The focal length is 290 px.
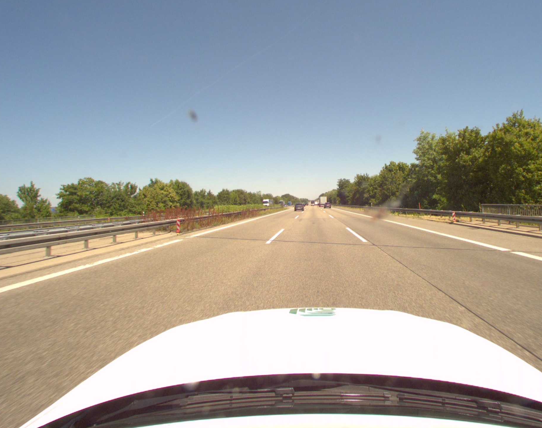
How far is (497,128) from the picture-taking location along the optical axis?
18.2 metres

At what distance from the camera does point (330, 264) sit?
6700 mm

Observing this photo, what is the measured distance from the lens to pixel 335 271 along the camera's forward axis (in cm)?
607

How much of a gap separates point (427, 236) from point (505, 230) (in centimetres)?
432

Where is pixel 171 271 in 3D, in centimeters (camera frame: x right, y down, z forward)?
(-215, 124, 683)

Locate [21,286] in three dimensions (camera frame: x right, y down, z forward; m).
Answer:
(-4.55, 1.30, 6.08)

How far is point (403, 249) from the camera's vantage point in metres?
8.44

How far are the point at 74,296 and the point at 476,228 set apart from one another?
16032 mm

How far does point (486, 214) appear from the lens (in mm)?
14071

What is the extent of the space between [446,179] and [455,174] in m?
4.89

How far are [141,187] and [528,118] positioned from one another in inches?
2599

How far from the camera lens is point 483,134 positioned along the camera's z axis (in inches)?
886

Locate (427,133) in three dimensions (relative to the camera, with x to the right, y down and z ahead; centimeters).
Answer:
(2089, -1063, 3518)

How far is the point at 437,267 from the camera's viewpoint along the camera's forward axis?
592 cm

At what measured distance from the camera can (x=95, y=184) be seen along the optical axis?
52.0m

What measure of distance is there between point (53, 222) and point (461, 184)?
44095 millimetres

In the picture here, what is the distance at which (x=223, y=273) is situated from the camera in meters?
6.43

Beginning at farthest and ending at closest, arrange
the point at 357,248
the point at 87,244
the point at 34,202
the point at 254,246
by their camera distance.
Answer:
the point at 34,202
the point at 87,244
the point at 254,246
the point at 357,248

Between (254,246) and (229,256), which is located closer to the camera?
(229,256)

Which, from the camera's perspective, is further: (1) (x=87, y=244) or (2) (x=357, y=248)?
(1) (x=87, y=244)

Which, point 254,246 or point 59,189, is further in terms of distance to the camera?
point 59,189

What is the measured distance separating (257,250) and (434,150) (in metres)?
28.0

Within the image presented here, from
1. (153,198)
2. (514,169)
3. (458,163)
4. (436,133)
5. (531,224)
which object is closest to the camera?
(531,224)
